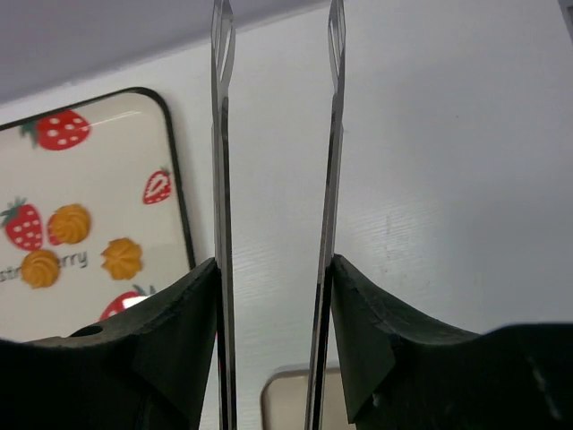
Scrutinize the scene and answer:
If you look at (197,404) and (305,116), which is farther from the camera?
(305,116)

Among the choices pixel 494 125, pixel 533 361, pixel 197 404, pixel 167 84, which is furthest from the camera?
pixel 167 84

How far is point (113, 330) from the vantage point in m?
0.074

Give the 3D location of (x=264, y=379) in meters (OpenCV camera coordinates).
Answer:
(-0.022, 0.150, 0.327)

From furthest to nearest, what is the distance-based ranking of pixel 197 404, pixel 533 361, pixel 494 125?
pixel 494 125 > pixel 197 404 > pixel 533 361

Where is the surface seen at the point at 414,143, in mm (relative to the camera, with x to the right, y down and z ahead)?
(118, -69, 329)

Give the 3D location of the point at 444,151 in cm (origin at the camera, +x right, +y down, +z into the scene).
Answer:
(14.4, -6.0, 32.4)

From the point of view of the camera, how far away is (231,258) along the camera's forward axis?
1.122ft

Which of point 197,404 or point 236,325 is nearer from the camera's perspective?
point 197,404

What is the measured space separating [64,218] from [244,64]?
9.82 inches

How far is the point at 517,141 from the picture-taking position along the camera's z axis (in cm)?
31.6

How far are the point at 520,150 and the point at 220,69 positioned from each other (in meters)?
0.298

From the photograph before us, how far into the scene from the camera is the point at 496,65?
0.325m

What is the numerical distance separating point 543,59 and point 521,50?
0.068 feet

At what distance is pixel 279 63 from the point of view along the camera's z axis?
0.357 m

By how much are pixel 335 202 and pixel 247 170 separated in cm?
9.2

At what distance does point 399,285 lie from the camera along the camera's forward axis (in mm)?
318

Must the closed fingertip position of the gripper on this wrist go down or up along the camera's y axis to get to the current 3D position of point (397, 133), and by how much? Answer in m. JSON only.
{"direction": "up", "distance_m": 0.098}

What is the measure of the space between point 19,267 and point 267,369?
0.941 feet

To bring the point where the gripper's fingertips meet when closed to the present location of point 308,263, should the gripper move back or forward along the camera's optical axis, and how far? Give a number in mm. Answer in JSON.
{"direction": "forward", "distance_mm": 183}

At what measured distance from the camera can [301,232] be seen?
336 millimetres

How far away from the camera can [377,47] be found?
1.128 feet

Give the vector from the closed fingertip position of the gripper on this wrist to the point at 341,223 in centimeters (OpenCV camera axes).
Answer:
(5.5, -1.4, 18.2)

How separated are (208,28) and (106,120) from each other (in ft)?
0.476

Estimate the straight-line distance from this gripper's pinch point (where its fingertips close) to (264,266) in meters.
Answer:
0.191

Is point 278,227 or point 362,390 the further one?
point 278,227

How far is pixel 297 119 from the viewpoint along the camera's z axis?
1.141 ft
